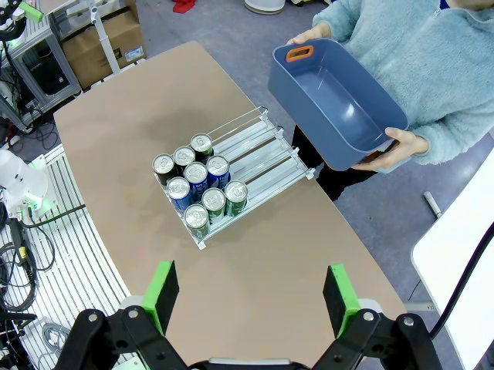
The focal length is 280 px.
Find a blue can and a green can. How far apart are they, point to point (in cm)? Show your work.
Blue can: pixel (218, 166), depth ≈ 61.8 cm
Green can: pixel (235, 190), depth ≈ 60.4 cm
Difference across the image ≈ 6.8 cm
Depth difference = 61.8 - 60.4 = 1.4 cm
Straight-line distance = √(difference across the image² + depth difference²) = √(6.8² + 1.4²) = 6.9 cm
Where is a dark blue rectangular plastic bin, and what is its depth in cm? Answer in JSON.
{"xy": [340, 107], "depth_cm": 61.0}
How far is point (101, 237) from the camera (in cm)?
67.6
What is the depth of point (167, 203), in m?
0.725
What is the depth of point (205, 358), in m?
0.601
